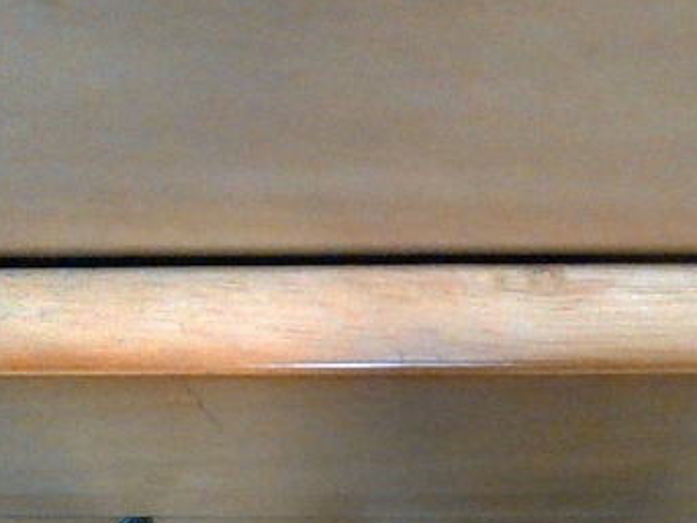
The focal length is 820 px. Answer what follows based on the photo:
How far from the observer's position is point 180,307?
0.073 metres

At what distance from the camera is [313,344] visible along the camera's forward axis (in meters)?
0.071

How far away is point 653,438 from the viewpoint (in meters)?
0.076

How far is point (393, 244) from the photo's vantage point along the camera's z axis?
2.71 inches

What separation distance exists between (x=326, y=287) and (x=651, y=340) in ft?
0.093

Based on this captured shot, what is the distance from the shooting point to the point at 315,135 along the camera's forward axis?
0.064 meters

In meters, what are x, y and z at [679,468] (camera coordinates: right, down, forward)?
(0.034, 0.021, 0.080)

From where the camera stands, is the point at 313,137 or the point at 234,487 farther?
the point at 234,487

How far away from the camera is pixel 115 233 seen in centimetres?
7.1

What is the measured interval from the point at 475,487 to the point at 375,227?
3.2 centimetres

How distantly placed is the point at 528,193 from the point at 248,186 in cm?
2.2

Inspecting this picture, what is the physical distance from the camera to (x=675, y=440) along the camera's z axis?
0.077m

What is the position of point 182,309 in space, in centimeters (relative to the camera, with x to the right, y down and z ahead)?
(-1.4, 0.4, 7.3)

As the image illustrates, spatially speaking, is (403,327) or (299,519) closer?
(403,327)

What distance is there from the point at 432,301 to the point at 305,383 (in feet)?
0.046

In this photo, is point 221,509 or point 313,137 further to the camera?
point 221,509

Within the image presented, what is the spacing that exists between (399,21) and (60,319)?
3.9cm

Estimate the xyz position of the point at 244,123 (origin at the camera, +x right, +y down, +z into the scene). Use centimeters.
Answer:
(-0.8, -1.0, 6.4)

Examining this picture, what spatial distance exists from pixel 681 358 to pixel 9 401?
0.063 metres

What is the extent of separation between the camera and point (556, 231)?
67mm

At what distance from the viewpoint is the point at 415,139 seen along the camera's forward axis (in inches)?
2.49
